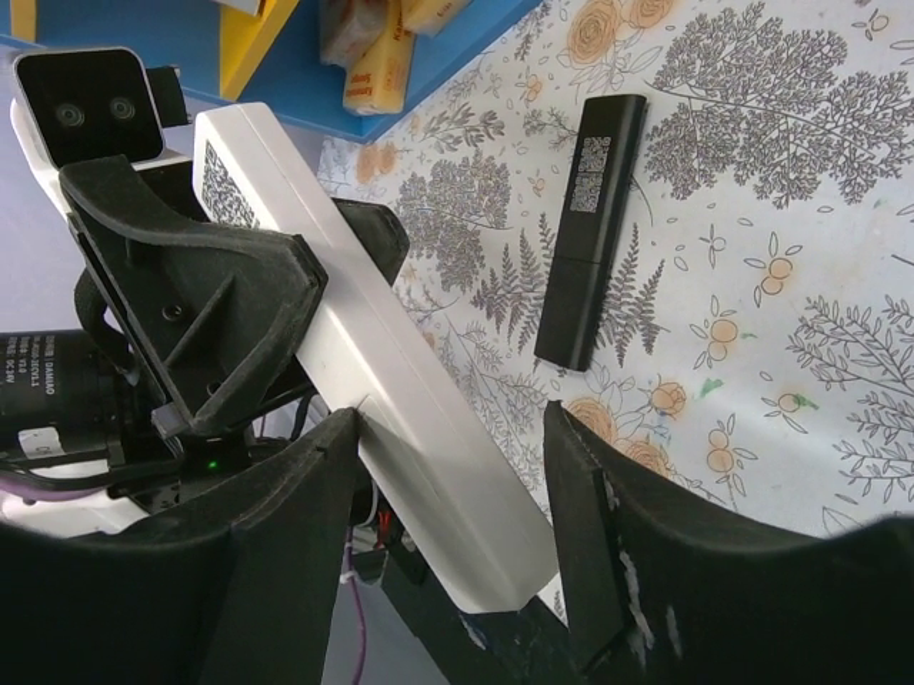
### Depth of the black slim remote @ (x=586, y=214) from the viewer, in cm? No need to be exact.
31

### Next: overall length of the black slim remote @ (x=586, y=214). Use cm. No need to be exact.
15

